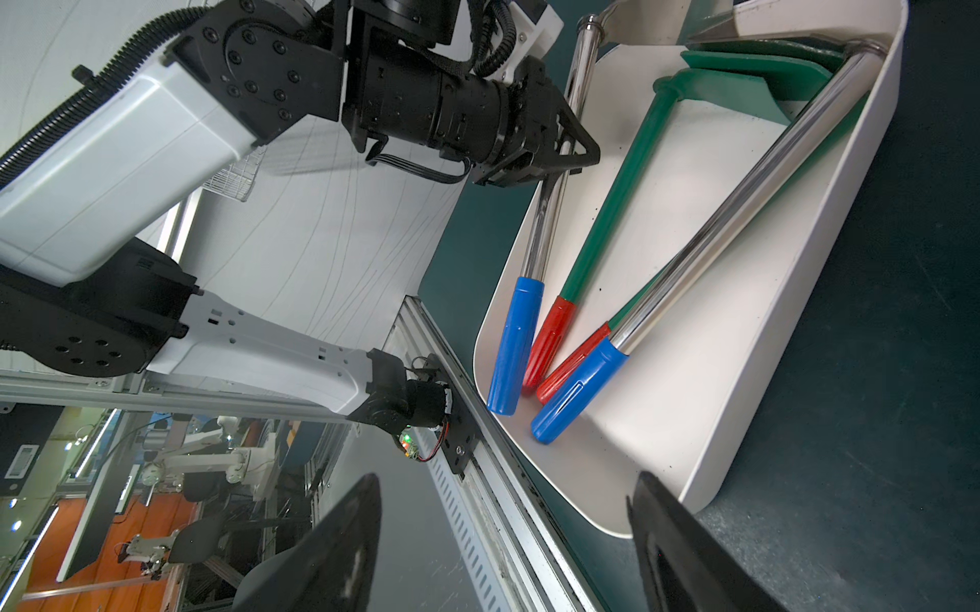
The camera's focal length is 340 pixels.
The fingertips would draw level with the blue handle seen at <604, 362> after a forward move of 17.6 centimeters.
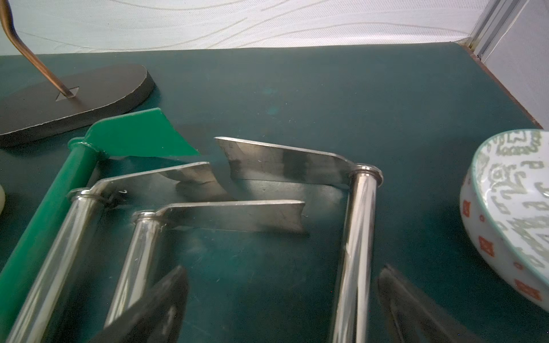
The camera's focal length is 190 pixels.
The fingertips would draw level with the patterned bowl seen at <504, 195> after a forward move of 6.4 centimeters.
